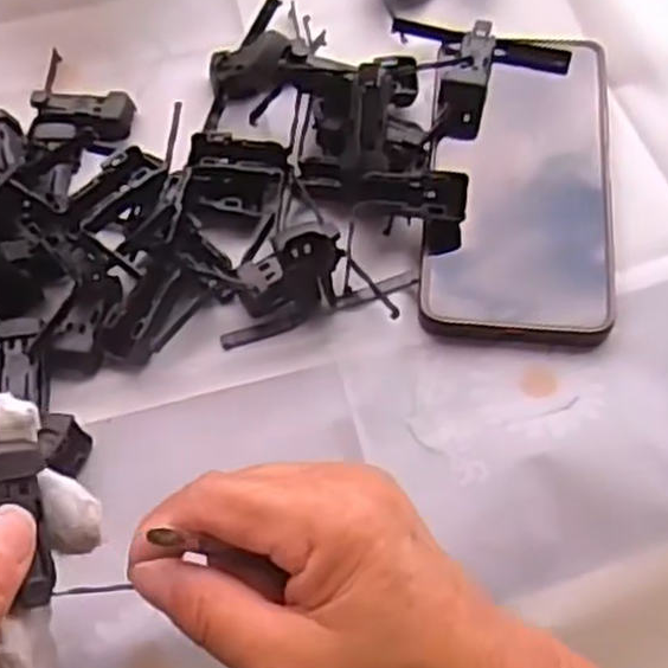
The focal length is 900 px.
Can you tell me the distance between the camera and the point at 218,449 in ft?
1.162

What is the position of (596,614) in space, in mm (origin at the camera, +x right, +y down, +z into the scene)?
(93, 100, 320)

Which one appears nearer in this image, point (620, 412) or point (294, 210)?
point (620, 412)

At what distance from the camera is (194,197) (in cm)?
39.7

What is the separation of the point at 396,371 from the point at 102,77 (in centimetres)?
22.2

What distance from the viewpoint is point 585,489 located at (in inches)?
13.13

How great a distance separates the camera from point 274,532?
0.787 ft

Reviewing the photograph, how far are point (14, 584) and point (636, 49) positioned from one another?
1.227 feet

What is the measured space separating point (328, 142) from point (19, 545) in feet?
0.809

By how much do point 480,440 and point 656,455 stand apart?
63mm

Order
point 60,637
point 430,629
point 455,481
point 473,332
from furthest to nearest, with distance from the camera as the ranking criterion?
point 473,332
point 455,481
point 60,637
point 430,629

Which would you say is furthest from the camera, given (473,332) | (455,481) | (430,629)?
(473,332)

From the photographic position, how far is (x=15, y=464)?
25.2 cm

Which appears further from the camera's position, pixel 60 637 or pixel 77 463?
pixel 77 463

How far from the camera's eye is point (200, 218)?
0.395m

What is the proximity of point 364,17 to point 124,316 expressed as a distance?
0.215 m

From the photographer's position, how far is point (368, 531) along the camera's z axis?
236mm

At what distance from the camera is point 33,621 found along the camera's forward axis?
0.811ft

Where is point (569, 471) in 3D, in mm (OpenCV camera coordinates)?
(86, 51, 335)

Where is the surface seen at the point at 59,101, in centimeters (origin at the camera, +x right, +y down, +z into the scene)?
(-13.3, -11.2, 43.4)

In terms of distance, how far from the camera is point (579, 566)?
33.1cm

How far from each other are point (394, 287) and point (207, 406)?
0.093 meters
